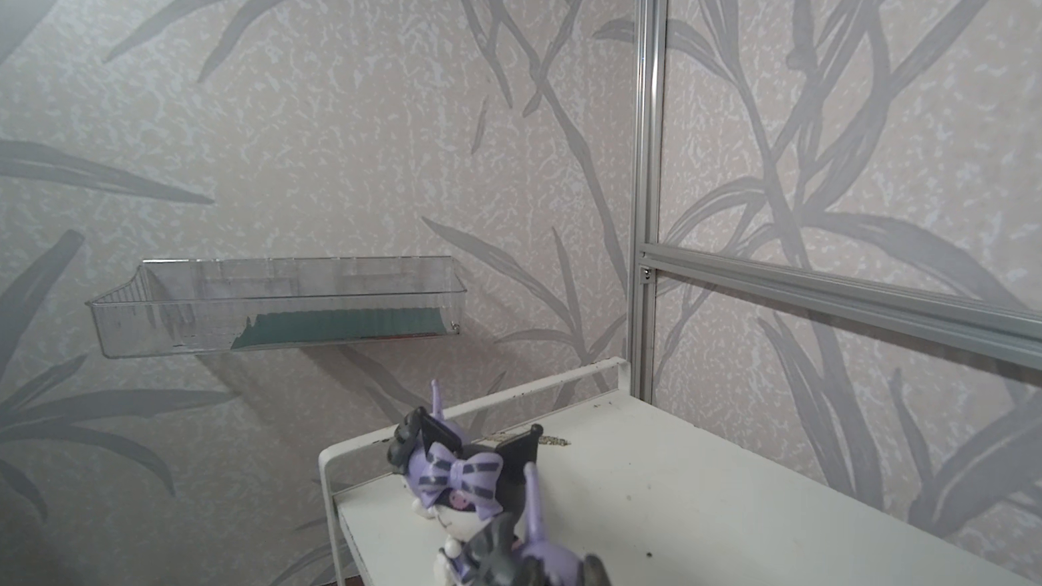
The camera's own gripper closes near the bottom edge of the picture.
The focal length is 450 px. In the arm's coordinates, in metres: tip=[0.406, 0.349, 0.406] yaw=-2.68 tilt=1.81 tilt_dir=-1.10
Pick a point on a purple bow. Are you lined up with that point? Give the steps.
Purple bow: at (471, 476)
Where the gripper would land if lowered straight down: (549, 574)
Offset right in the picture ≈ -0.027 m
Offset up in the picture ≈ 0.057 m
Picture right, in the arm's axes = (cos(yaw), sin(yaw)) = (cos(-2.68), sin(-2.68)) = (-0.895, -0.445)
Picture up, in the arm's axes = (-sin(yaw), cos(yaw)) = (0.445, -0.895)
Move = offset right · picture right + offset up · picture up = -0.027 · (-0.895, -0.445) + 0.057 · (0.445, -0.895) = (0.050, -0.039) m
Goal = tip + move = (0.406, 0.349) + (0.050, -0.039) = (0.456, 0.310) m
Distance to move = √(0.050² + (-0.039)²) = 0.063 m
Lined up (within 0.02 m)? 0.063 ≥ 0.02, so no
